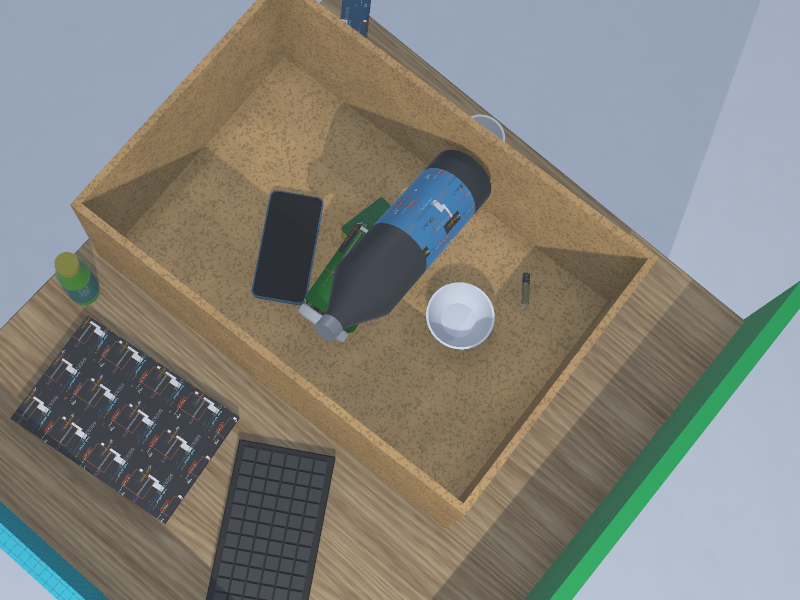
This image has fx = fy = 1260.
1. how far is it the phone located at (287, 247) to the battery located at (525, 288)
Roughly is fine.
1 ft
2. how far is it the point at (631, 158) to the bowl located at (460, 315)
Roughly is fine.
4 ft
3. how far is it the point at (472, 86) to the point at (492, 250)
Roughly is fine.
4 ft
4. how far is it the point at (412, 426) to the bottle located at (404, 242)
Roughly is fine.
1 ft
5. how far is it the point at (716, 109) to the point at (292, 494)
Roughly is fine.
5 ft
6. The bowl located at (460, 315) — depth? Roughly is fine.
6 ft
